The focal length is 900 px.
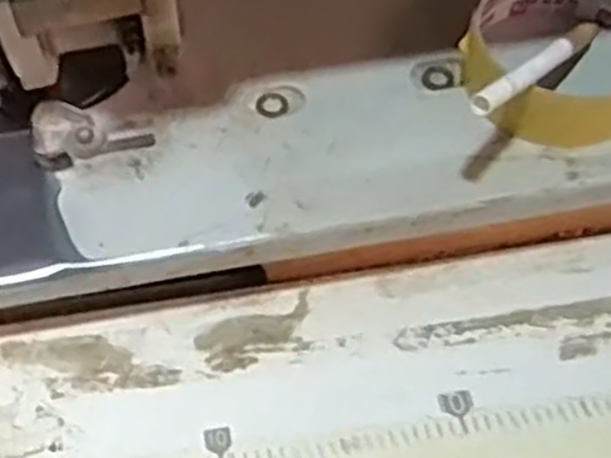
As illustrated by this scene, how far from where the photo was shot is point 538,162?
1.257 ft

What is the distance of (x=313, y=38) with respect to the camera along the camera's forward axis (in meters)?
0.427

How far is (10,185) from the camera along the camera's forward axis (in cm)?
37.6

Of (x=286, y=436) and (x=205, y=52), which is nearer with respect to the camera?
(x=286, y=436)

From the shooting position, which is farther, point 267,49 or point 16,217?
point 267,49

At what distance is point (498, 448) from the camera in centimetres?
36.9

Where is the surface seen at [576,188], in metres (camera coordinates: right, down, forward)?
(0.110, -0.016, 0.382)

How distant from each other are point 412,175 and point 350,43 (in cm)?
8.3

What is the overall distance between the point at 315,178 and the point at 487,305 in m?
0.099

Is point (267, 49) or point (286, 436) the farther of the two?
point (267, 49)

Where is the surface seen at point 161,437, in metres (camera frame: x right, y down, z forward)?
(-0.061, 0.087, 0.369)

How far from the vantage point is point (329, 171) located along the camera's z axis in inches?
15.03

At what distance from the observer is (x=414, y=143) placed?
391 mm

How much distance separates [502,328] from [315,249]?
94 millimetres

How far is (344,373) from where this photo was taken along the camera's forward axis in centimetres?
38.8

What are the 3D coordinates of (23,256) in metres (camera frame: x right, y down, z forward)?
(-0.116, 0.011, 0.358)

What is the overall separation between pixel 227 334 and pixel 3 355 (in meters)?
0.100

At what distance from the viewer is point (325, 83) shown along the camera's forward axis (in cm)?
40.9

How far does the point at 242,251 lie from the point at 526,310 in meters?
0.133

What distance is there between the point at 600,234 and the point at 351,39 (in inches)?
5.76

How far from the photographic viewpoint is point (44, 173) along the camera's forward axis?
0.378 meters
